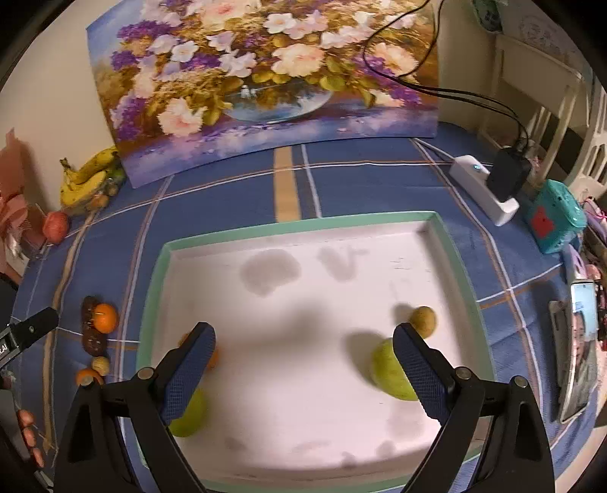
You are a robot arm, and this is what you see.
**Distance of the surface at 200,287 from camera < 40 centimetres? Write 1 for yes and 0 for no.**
1

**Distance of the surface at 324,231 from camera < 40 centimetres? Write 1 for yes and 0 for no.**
1

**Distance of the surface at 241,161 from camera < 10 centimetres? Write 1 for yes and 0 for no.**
0

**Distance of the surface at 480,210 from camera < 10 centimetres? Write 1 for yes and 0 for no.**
0

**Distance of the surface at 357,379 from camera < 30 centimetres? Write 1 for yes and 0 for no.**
1

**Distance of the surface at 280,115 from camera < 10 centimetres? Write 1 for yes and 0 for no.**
0

